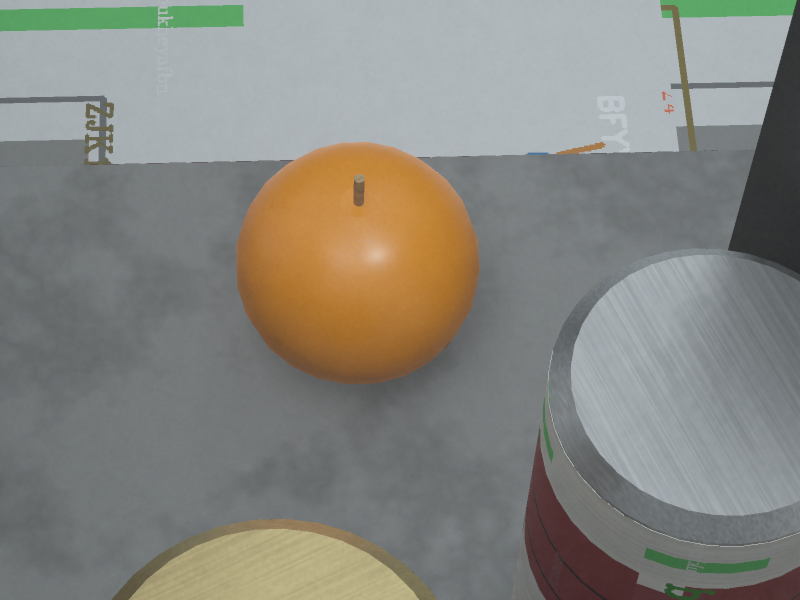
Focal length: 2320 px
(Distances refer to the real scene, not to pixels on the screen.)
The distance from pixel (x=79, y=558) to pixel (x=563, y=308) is 14.0 cm.
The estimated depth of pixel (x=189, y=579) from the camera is 44.1 cm.
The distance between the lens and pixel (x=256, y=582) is 44.2 cm.
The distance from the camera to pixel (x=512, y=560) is 56.5 cm.
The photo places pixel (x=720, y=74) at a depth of 64.2 cm.
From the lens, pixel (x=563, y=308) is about 60.2 cm away.
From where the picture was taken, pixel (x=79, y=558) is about 56.3 cm away.
